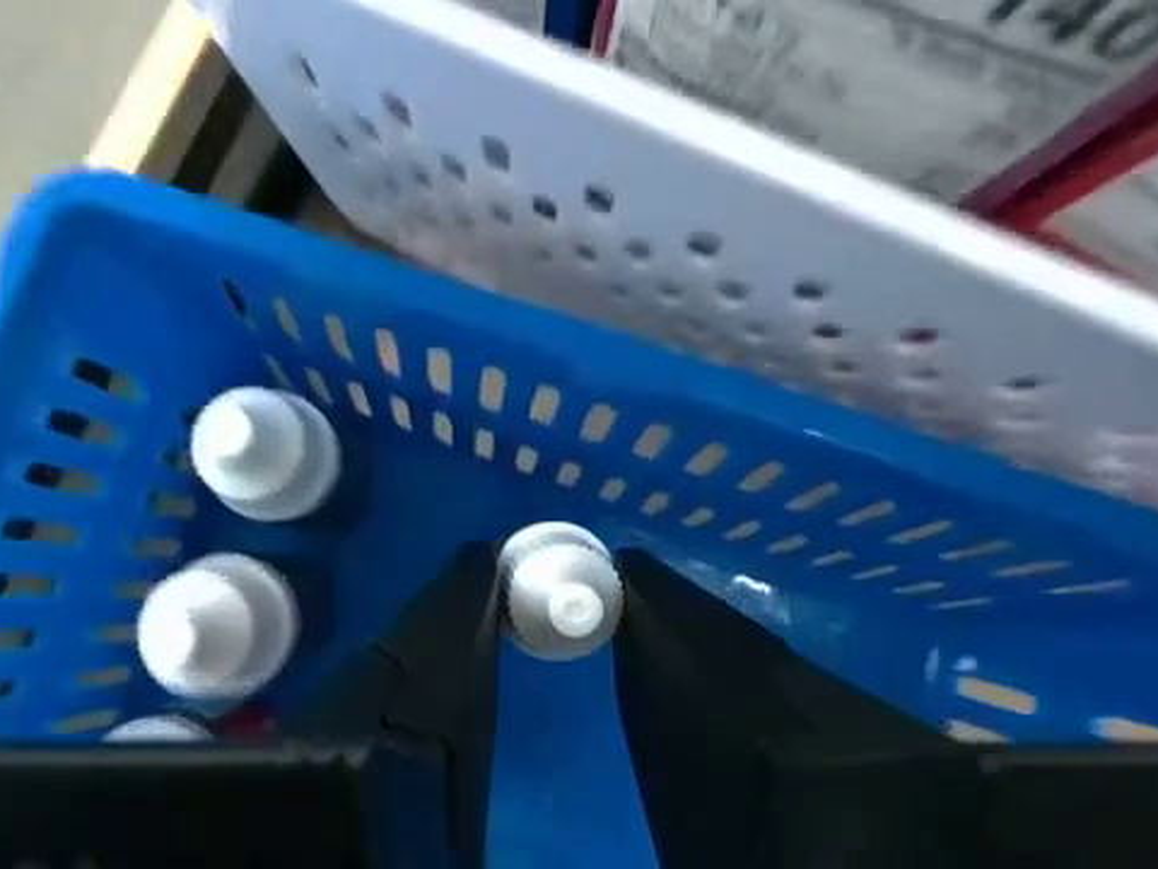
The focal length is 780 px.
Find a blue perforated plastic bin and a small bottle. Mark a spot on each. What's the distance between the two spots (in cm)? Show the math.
Blue perforated plastic bin: pixel (66, 315), depth ≈ 8.7 cm
Small bottle: pixel (558, 592), depth ≈ 9.0 cm
Difference across the image ≈ 6.4 cm
Depth difference = 9.0 - 8.7 = 0.3 cm
Total distance = √(difference across the image² + depth difference²) = √(6.4² + 0.3²) = 6.4 cm
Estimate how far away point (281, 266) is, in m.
0.082
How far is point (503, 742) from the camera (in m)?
0.128
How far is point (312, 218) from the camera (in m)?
0.138
